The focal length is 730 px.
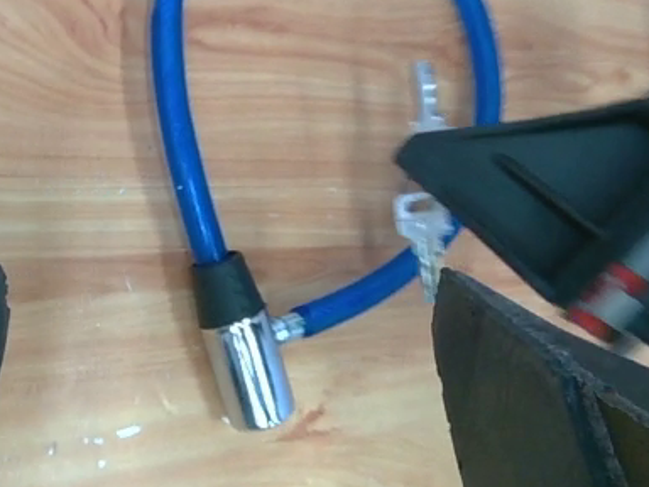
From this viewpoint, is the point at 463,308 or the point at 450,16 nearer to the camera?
the point at 463,308

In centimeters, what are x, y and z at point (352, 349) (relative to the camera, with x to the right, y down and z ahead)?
(1.0, 4.3, 30.9)

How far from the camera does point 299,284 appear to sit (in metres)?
0.296

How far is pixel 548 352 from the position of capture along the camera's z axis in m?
0.107

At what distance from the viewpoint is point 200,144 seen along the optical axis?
0.898 feet

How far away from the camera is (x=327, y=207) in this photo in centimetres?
30.7

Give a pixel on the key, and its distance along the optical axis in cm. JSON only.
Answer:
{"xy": [423, 232], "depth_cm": 28.6}

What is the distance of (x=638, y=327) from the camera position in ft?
0.656

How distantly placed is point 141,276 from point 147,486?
0.236 ft

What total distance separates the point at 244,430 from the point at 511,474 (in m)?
0.156

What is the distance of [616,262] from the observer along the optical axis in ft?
0.671

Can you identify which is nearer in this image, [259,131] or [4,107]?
[4,107]

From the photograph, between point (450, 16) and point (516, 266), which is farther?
point (450, 16)

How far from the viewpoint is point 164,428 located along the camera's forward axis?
256 mm

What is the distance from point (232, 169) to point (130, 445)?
10.8 cm

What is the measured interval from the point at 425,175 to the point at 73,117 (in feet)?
0.405

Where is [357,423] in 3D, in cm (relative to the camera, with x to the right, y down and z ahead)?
(1.2, 7.3, 30.7)

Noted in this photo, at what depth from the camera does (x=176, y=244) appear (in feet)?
0.867
